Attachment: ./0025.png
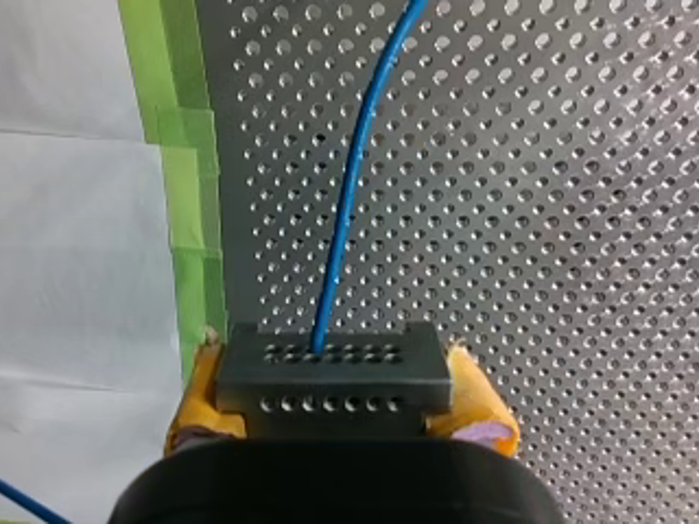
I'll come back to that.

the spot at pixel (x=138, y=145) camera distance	47 cm.
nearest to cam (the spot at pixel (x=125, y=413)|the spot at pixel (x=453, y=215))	The spot at pixel (x=453, y=215).
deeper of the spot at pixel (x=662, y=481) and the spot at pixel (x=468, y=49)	The spot at pixel (x=662, y=481).
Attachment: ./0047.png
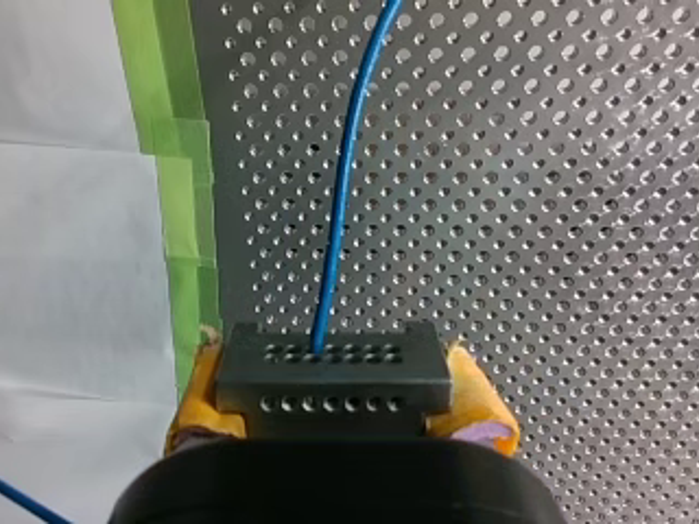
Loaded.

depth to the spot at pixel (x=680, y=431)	54 cm.
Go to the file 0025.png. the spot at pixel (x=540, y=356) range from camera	52 cm.
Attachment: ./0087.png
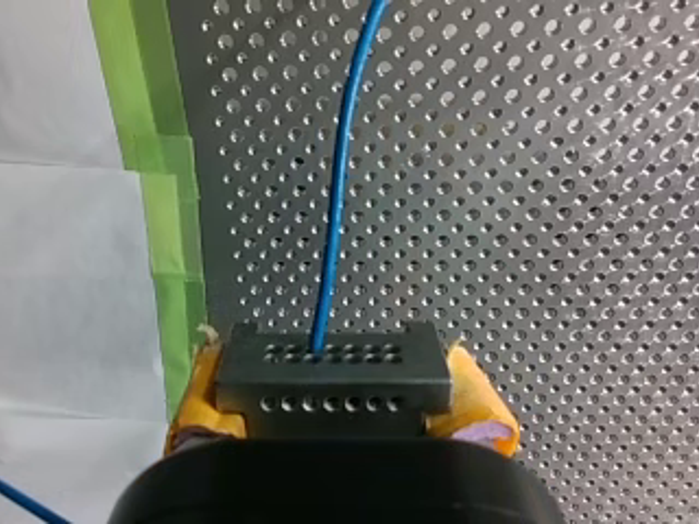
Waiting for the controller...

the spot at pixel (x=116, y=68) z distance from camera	43 cm.
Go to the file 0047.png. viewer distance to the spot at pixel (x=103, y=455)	62 cm.
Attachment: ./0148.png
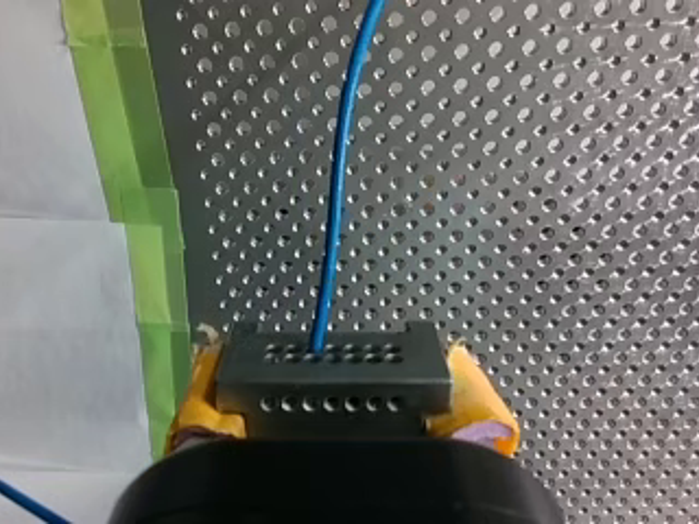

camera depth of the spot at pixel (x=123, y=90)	43 cm.
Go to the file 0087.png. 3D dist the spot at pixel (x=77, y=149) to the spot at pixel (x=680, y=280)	44 cm.
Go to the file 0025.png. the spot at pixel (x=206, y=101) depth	45 cm.
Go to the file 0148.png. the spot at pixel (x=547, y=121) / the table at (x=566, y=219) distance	7 cm.
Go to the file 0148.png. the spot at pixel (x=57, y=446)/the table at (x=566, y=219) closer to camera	The table at (x=566, y=219).
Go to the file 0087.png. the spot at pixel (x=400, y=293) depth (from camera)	49 cm.
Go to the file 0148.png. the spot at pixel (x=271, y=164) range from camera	44 cm.
